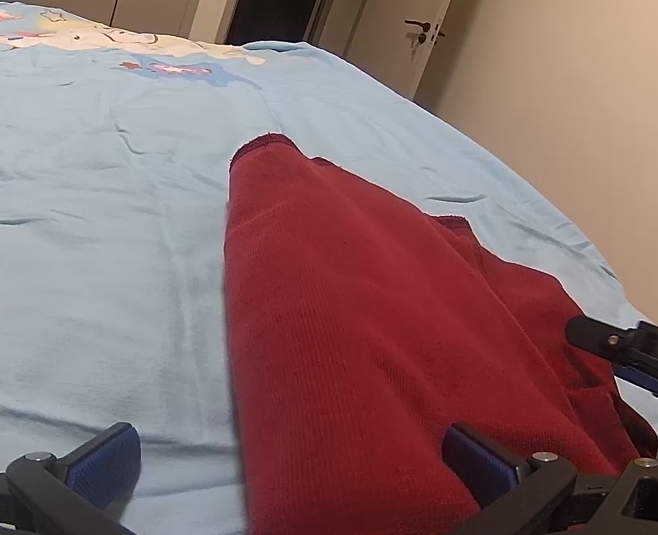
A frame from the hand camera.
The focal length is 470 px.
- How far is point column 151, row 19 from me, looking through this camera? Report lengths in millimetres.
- around 2401 mm
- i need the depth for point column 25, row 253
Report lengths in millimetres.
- around 200 mm
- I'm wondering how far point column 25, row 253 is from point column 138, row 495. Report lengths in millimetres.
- around 145 mm
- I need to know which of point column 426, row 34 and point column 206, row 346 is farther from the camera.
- point column 426, row 34
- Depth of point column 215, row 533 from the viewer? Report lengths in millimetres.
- around 120 mm
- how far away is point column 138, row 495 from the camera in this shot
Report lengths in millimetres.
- around 121 mm
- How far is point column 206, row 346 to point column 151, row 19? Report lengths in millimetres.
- around 2871 mm
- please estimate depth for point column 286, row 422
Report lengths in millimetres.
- around 124 mm
